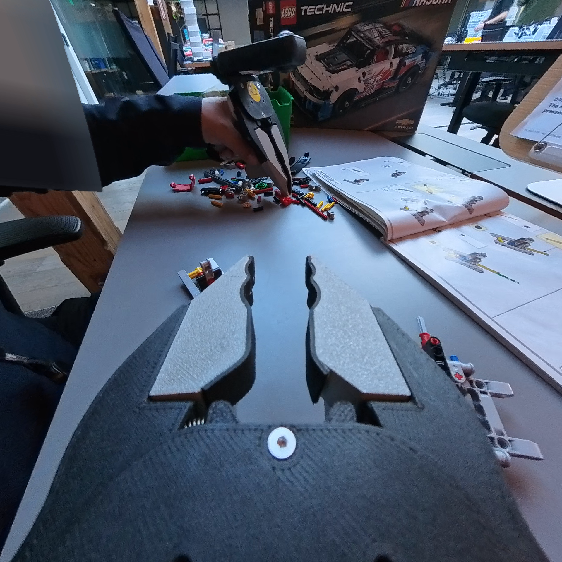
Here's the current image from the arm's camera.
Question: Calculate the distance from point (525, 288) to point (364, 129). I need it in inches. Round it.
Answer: Just about 24 in.

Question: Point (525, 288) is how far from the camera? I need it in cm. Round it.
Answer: The depth is 23 cm.

